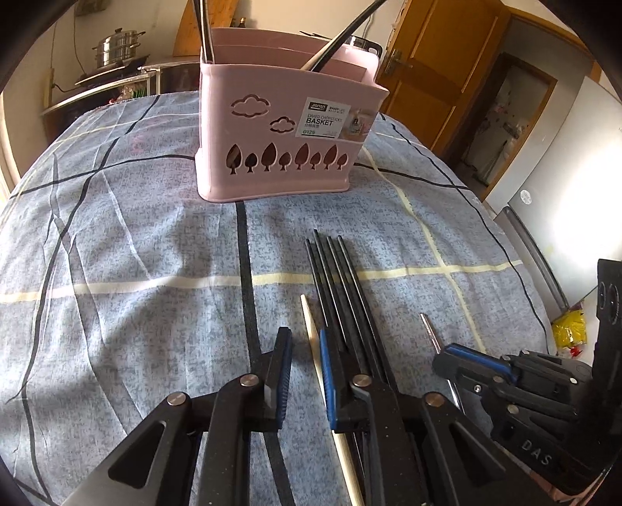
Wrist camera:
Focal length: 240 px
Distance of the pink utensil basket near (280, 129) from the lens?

14.9 centimetres.

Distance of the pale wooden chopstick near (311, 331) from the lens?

13.2 centimetres.

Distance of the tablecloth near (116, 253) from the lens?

12.4 centimetres.

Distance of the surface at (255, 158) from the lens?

16.4 centimetres.

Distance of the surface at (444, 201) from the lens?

27.4 centimetres.

